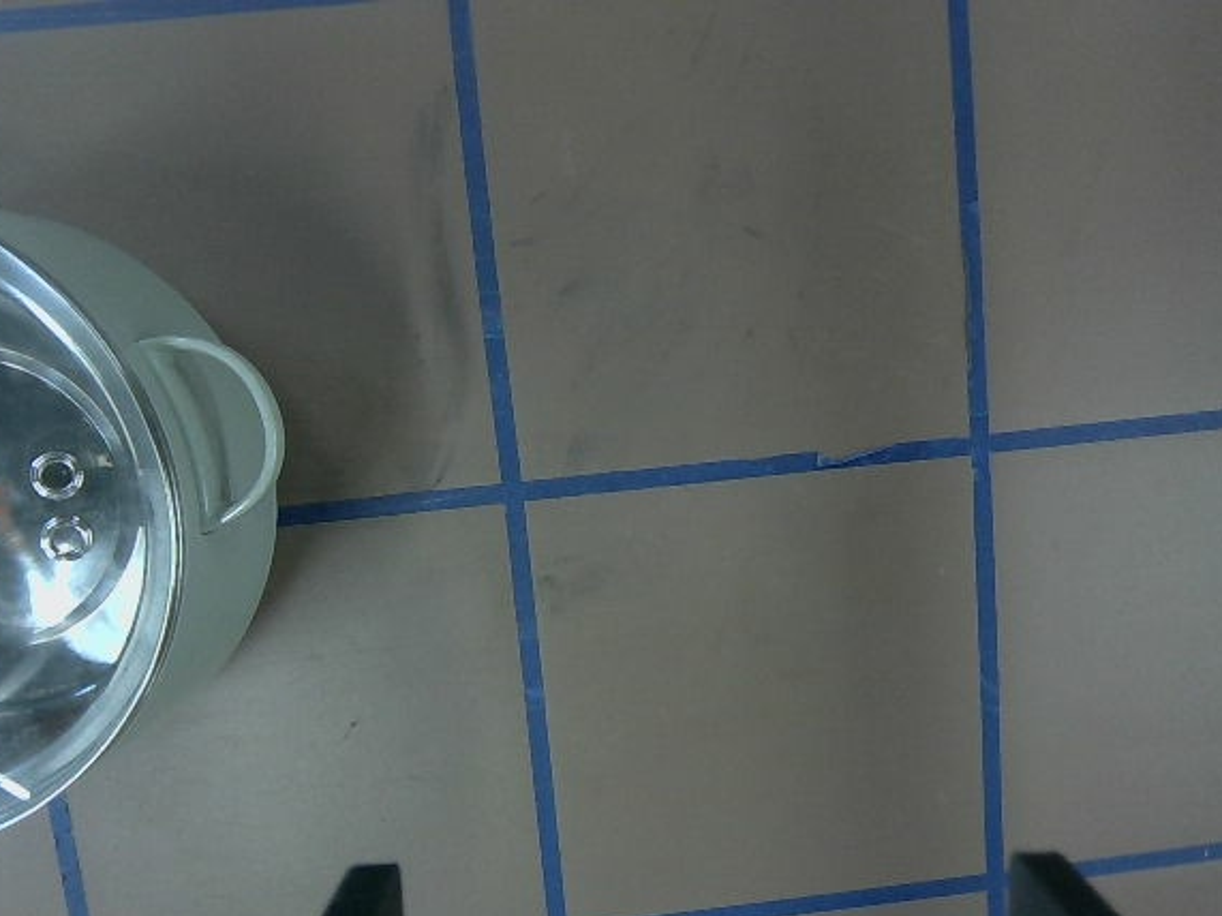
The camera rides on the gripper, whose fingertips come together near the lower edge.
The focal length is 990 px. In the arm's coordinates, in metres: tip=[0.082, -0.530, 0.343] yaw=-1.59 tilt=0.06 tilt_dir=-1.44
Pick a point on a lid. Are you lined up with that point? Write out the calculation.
Lid: pixel (54, 523)
Spot straight below the gripper: (612, 572)
Offset right in the picture ≈ -0.249 m
Offset up in the picture ≈ 0.035 m
Picture right, in the arm's axes = (cos(yaw), sin(yaw)) = (cos(-1.59), sin(-1.59)) = (-0.019, -1.000)
Picture up, in the arm's axes = (-sin(yaw), cos(yaw)) = (1.000, -0.019)
Move = offset right × picture right + offset up × picture up = -0.249 × (-0.019, -1.000) + 0.035 × (1.000, -0.019) = (0.040, 0.248) m
Target = tip + move = (0.082, -0.530) + (0.040, 0.248) = (0.122, -0.282) m
Length of the move = √(0.040² + 0.248²) = 0.251 m
Lined up (within 0.02 m)? 0.251 ≥ 0.02, so no
